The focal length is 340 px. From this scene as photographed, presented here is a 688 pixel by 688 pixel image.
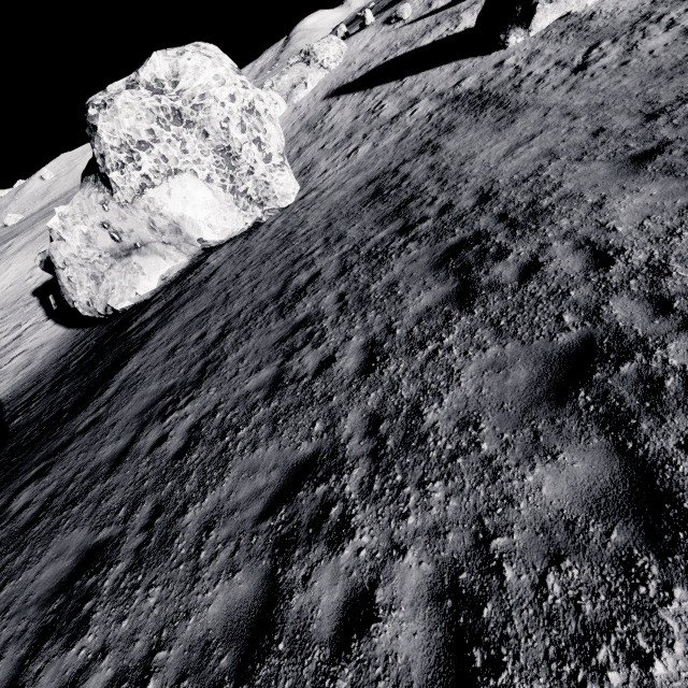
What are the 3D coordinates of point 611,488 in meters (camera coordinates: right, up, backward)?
(2.56, -1.39, -3.30)

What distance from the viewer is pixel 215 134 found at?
14.2 metres

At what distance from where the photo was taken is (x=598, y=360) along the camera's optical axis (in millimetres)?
4305

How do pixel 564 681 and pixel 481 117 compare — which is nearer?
pixel 564 681

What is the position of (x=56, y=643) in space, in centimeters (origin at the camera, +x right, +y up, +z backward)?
(-406, -423, -486)

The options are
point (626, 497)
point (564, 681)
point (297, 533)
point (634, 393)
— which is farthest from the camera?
point (297, 533)

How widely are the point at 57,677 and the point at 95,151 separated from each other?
16.8 meters

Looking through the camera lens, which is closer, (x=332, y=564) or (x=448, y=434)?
(x=332, y=564)

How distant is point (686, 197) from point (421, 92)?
19.0m

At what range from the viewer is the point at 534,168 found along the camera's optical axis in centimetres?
888

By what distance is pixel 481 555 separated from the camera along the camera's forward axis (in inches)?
133

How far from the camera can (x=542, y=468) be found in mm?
3695

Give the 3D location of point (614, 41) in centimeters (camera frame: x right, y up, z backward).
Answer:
(1062, 1188, -1351)

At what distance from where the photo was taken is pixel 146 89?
43.2 feet

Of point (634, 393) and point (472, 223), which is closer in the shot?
point (634, 393)

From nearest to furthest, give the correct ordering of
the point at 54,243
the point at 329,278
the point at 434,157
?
the point at 329,278
the point at 434,157
the point at 54,243

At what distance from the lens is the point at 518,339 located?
511cm

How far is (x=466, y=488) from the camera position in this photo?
3895 mm

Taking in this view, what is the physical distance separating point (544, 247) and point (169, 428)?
28.2 feet

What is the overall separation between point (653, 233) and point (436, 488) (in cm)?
533

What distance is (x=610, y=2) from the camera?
56.2 feet

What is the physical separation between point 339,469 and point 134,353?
11275 mm

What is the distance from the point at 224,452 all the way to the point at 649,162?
32.9 feet
